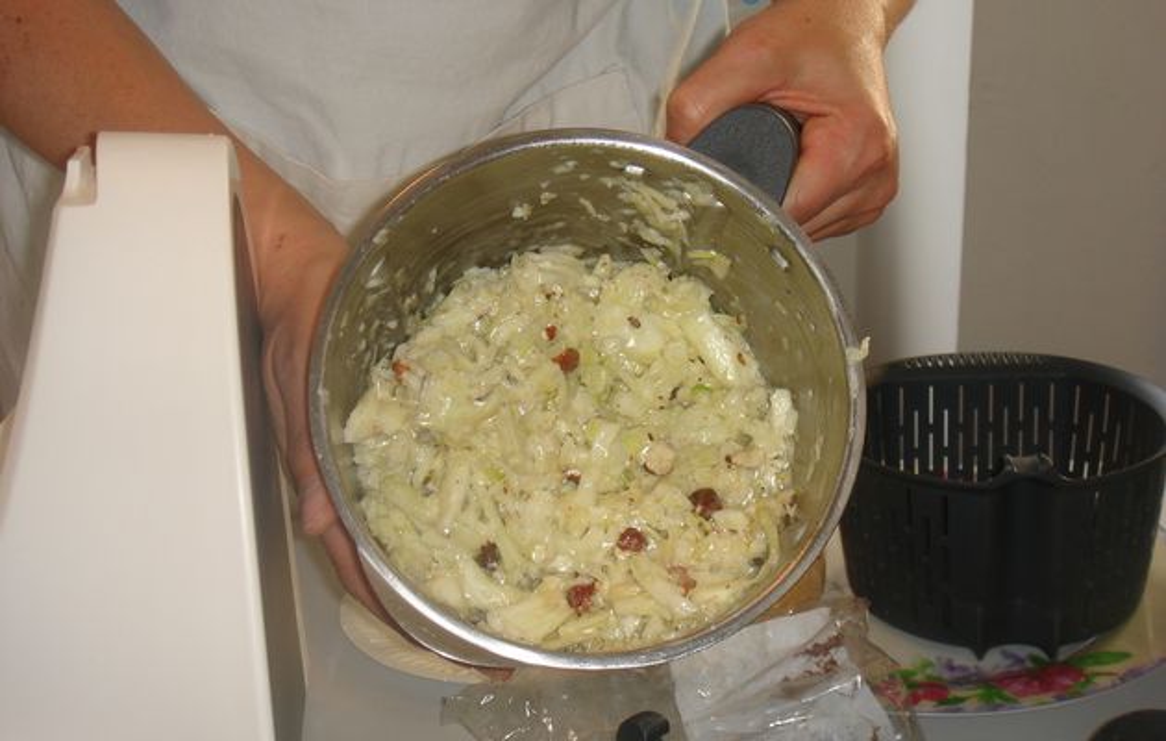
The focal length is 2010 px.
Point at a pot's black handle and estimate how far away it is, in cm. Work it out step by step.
Pixel: (754, 145)
Edge pixels: (707, 126), (794, 162)
Span in pixels = √((794 - 707)² + (162 - 126)²) = 94 px
Actual span ≈ 3.2 cm
Depth = focal length × actual span / span in pixels = 2010 × 3.2 / 94 = 68.4 cm
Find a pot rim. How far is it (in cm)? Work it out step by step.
Pixel: (526, 651)
Edge pixels: (532, 134), (626, 667)
Span in pixels = √((626 - 532)² + (667 - 134)²) = 541 px
Actual span ≈ 16.3 cm
Depth = focal length × actual span / span in pixels = 2010 × 16.3 / 541 = 60.6 cm
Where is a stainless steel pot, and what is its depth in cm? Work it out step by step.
Pixel: (593, 219)
Edge pixels: (332, 297), (859, 369)
Span in pixels = √((859 - 332)² + (369 - 297)²) = 532 px
Actual span ≈ 16.8 cm
Depth = focal length × actual span / span in pixels = 2010 × 16.8 / 532 = 63.5 cm
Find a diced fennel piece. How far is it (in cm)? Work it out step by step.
Pixel: (533, 614)
Edge pixels: (493, 630), (565, 597)
Span in pixels = √((565 - 493)² + (630 - 597)²) = 79 px
Actual span ≈ 2.5 cm
Depth = focal length × actual span / span in pixels = 2010 × 2.5 / 79 = 63.6 cm
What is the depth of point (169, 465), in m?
0.548
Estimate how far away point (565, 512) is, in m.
0.645
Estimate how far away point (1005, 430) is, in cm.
91.6
